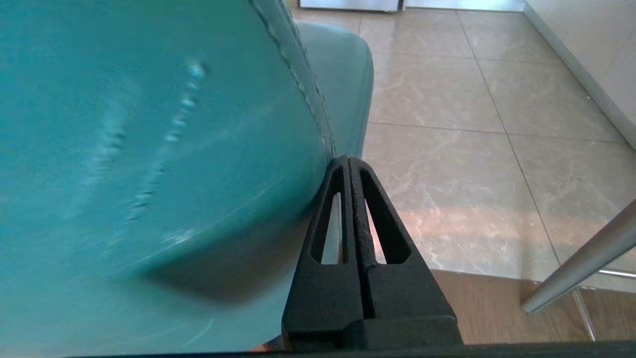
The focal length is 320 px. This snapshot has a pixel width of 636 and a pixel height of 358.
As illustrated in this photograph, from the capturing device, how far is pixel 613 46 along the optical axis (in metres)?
1.143

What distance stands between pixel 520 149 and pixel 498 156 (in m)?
0.100

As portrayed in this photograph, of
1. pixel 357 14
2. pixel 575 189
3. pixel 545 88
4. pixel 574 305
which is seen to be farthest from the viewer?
pixel 357 14

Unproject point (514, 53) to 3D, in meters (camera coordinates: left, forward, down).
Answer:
(-0.948, 1.538, -0.625)

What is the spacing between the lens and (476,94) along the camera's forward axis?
1321 mm

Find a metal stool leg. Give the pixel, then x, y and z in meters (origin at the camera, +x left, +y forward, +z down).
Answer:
[581,259], at (-0.476, 0.574, 0.141)

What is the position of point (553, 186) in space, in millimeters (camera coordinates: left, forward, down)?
(-732, 991, 16)

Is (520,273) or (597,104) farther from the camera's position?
(597,104)

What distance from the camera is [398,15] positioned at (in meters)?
1.846

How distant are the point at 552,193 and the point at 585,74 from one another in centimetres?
66.2

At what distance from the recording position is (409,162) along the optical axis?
1065mm

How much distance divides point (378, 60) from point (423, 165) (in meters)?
0.696

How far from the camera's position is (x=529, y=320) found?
2.389 feet

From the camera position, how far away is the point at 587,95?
1.307 m

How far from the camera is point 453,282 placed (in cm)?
79.0

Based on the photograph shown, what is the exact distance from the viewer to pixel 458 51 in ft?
5.122

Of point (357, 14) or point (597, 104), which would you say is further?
point (357, 14)

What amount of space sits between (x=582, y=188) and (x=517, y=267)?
0.405m
